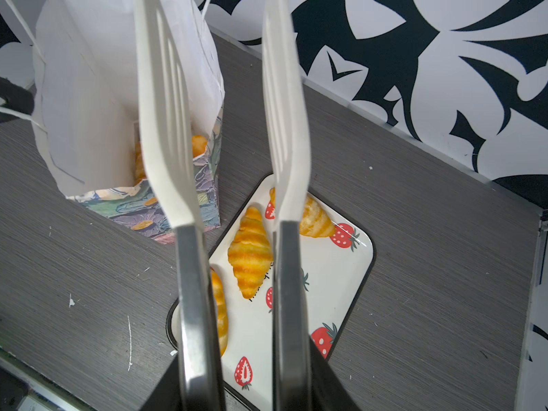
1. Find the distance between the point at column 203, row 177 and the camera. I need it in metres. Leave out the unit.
0.220
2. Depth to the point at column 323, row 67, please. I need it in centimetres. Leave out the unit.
55.4
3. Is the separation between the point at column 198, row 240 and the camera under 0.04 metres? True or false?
False
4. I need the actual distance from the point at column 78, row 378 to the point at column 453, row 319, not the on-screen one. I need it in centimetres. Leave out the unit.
67.7
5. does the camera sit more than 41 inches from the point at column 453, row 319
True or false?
False
